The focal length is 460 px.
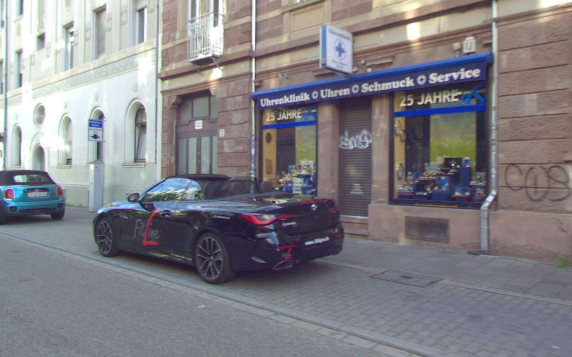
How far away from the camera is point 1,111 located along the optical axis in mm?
25525

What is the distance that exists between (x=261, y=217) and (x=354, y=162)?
14.7ft

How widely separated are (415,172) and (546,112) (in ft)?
9.69

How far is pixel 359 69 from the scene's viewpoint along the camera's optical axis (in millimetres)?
9017

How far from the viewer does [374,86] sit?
28.2 ft

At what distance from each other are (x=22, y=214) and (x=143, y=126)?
15.5ft

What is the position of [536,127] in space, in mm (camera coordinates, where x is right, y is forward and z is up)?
(3758, 6624, 742)

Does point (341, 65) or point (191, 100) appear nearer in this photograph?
point (341, 65)

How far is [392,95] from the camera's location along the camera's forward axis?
844 centimetres

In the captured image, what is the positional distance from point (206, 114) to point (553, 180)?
10683 mm

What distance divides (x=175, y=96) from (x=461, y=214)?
903cm

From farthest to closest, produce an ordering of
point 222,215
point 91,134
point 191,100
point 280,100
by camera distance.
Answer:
point 91,134
point 191,100
point 280,100
point 222,215

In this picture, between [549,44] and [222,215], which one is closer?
[222,215]

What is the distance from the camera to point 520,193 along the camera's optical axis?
680 cm

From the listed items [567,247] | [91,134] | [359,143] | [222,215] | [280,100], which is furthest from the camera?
[91,134]

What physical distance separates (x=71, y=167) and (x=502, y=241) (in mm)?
16985

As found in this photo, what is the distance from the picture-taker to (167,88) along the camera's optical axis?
13.8 meters

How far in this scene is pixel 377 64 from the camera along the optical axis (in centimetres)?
870

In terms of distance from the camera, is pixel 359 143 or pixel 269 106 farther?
pixel 269 106

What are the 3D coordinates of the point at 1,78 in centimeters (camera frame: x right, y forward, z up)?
(-1608, 2647, 553)

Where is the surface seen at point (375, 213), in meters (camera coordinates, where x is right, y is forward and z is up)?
(1.71, 8.65, -0.66)

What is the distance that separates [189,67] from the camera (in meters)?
12.7

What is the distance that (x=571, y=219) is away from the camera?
6220 millimetres
